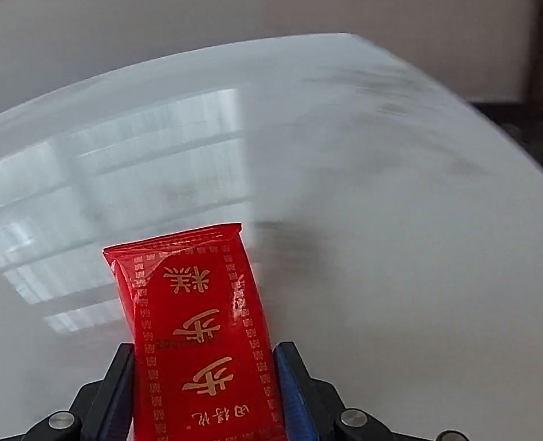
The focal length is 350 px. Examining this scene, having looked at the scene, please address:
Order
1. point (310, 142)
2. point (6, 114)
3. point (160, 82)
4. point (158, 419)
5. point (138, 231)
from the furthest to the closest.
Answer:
point (6, 114) > point (160, 82) > point (310, 142) > point (138, 231) > point (158, 419)

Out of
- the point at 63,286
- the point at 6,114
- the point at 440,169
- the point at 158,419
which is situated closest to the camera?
the point at 158,419

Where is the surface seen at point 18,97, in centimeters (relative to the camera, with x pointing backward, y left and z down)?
(-82.4, 74.1, -40.9)

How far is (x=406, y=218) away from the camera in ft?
0.594

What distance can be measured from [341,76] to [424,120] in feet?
0.337

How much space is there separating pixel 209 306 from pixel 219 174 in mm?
110

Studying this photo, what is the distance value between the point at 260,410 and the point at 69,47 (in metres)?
1.066

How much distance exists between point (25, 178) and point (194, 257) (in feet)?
0.671

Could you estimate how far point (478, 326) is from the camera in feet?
0.434

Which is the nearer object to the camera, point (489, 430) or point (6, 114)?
point (489, 430)

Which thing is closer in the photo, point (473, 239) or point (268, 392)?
point (268, 392)

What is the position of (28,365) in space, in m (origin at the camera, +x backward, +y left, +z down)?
(-0.122, 0.108, 0.065)

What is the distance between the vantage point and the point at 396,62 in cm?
36.6

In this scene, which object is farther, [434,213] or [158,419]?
[434,213]

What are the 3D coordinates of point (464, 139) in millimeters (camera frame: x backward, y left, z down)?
(-242, -153, -66)

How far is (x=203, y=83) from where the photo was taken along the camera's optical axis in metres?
0.330

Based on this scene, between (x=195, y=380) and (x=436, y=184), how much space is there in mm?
177

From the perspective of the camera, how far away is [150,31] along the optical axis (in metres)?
0.872

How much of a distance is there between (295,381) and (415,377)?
5.8 centimetres

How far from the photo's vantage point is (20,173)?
0.247 metres

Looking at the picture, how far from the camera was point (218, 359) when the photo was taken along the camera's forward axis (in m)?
0.108

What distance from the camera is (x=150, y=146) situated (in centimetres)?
24.9

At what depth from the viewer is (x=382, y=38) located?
1.095 metres
